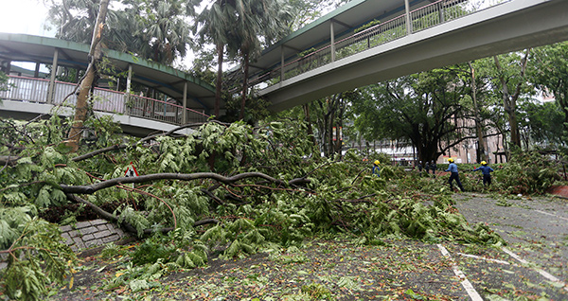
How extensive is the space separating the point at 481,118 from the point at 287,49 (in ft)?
65.6

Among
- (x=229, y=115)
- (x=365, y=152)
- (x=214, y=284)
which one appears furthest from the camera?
(x=229, y=115)

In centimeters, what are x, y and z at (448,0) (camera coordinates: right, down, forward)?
(738, -674, 1245)

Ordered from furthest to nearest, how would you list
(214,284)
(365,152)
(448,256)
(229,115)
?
(229,115)
(365,152)
(448,256)
(214,284)

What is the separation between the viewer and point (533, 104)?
80.6 feet

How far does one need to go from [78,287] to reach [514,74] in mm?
23629

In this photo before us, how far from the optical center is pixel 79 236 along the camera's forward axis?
14.3ft

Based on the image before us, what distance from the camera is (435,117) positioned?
82.6ft

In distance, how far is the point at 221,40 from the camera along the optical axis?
1473 cm

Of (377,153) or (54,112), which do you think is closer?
(54,112)

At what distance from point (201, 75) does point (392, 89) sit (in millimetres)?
16839

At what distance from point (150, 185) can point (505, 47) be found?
1395 cm

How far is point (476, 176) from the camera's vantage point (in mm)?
14125

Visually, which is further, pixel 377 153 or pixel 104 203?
pixel 377 153

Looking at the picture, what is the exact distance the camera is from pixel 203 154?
5141mm

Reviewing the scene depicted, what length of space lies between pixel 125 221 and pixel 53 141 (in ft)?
6.71

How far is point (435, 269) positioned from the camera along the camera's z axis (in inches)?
124

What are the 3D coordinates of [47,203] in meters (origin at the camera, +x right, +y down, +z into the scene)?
(-2.68, 0.60, 3.14)

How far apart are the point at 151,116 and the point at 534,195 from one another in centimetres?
1743

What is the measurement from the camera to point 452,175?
12469 mm

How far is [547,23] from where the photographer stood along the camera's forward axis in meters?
9.78

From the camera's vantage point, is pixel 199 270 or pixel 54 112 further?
pixel 54 112

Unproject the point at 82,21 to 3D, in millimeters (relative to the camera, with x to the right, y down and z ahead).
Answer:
(-13760, -8839, 18953)
